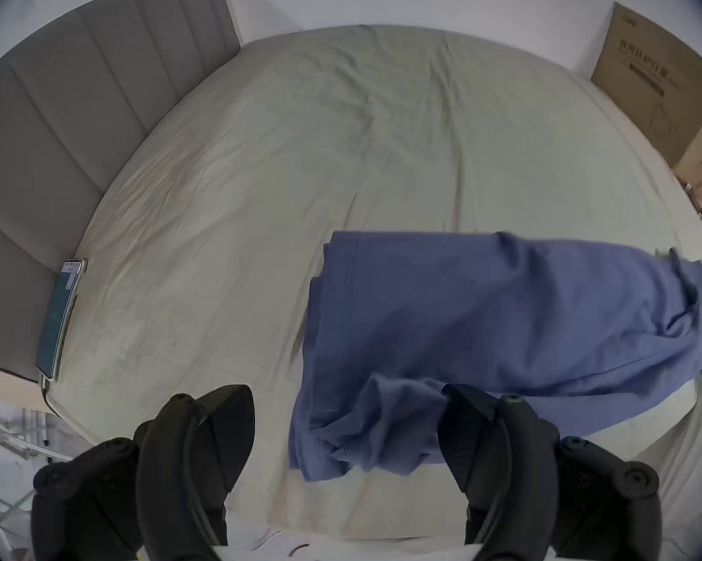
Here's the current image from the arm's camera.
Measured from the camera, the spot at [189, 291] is 19.1cm away.
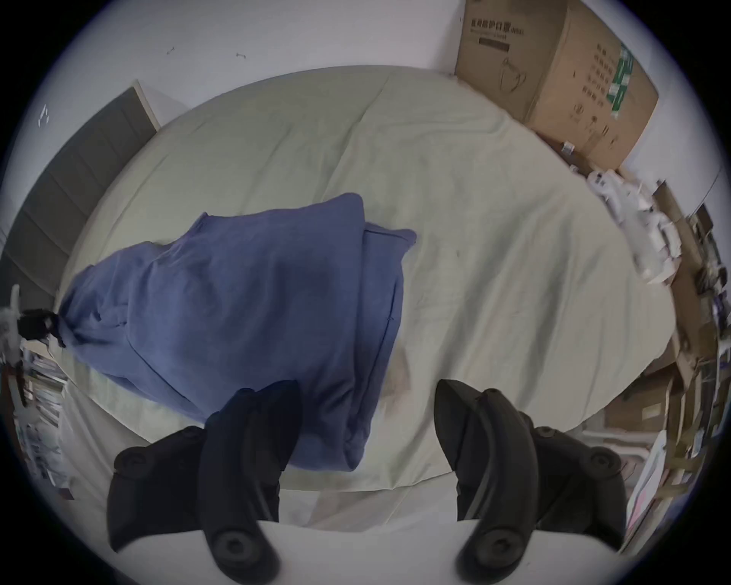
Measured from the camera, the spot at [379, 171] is 21.2cm away.
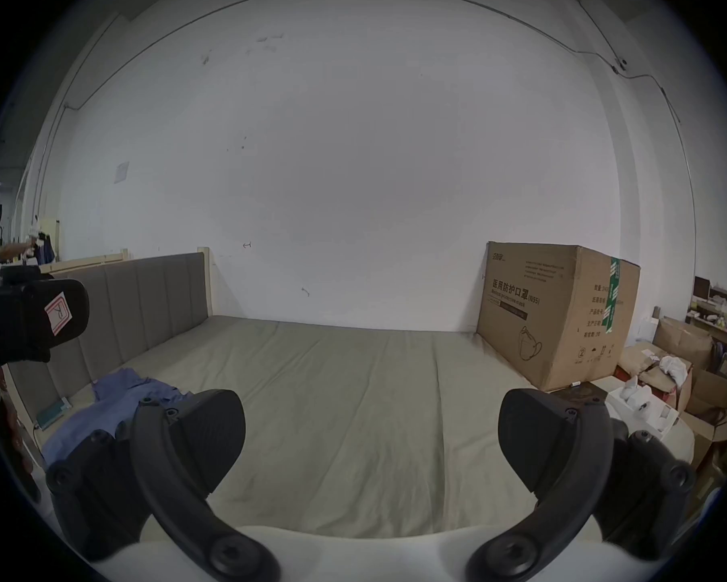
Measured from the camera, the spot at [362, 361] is 80.0cm away.
